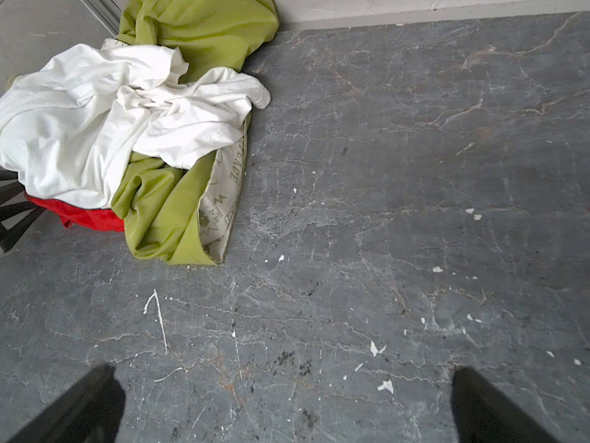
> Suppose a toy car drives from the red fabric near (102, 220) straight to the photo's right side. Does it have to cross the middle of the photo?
Yes.
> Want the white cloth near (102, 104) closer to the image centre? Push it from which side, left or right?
Left.
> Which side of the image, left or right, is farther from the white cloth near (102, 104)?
Right.
